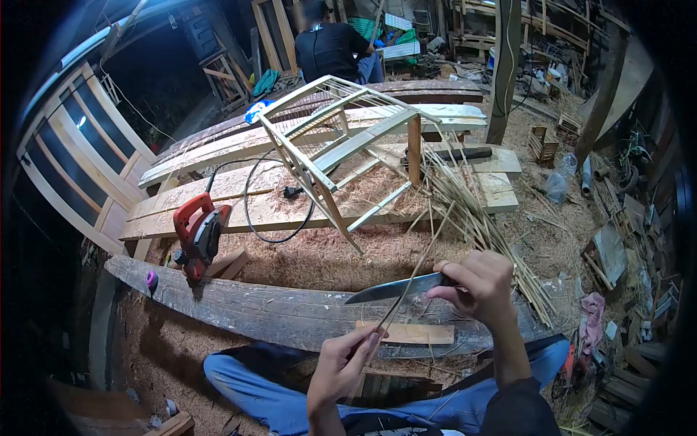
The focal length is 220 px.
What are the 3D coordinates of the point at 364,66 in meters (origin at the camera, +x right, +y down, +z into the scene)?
(0.103, -1.064, 1.268)

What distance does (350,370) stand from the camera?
0.235 metres

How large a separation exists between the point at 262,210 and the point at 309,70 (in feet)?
3.596

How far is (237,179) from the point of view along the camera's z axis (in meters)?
0.695

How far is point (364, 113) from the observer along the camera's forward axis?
2.408 ft

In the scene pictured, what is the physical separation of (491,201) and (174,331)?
5.779ft

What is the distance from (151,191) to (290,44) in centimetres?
227.3

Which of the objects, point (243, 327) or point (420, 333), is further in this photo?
point (243, 327)

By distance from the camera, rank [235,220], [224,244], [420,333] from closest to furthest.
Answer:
[420,333], [235,220], [224,244]

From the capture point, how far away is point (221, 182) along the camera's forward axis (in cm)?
71.1

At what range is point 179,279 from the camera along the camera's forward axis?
1.725ft

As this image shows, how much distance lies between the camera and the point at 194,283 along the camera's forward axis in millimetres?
496

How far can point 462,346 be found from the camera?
32.5 cm

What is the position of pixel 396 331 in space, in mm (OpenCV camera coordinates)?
(84, 200, 363)

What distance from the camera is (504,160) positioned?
1.733ft

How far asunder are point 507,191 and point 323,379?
586 mm

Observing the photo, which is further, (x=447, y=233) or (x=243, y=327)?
(x=447, y=233)

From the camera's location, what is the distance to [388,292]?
0.815ft

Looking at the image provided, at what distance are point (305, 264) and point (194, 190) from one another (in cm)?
56.4

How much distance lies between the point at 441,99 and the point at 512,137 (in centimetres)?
89.9

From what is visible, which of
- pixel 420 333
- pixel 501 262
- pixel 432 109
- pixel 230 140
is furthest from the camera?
pixel 230 140

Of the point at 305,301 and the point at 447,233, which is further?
the point at 447,233

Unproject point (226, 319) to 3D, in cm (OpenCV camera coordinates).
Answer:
(-29.4, 23.6, 43.6)
